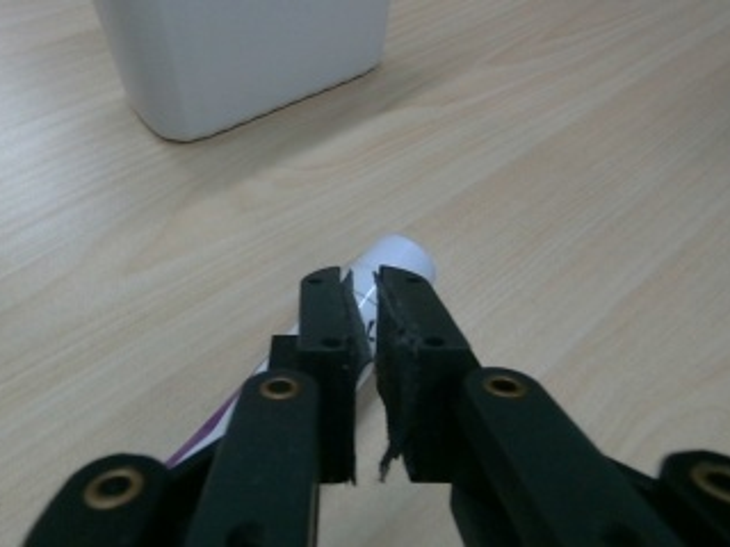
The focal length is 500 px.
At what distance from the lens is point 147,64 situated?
20.9cm

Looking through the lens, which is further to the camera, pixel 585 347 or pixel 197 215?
pixel 197 215

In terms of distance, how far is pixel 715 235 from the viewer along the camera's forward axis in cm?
23.4

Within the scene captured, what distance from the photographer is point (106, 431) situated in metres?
0.154

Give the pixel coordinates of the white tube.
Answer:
(393, 260)

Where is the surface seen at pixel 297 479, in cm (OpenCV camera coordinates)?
(-0.8, 2.3, 5.5)

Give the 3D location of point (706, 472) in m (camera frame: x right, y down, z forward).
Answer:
(0.040, 0.023, 0.061)

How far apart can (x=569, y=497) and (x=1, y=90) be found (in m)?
0.333

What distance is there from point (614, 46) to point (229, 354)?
12.43 inches

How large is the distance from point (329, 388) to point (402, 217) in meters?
0.153

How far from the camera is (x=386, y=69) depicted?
298mm

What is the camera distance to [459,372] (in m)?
0.078

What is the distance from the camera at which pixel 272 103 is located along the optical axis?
10.06 inches

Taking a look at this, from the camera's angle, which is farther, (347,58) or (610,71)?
(610,71)

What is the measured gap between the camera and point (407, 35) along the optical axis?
32.4 centimetres

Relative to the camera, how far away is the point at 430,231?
0.724 ft

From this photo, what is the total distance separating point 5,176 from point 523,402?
25.2cm

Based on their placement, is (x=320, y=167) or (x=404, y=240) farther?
(x=320, y=167)
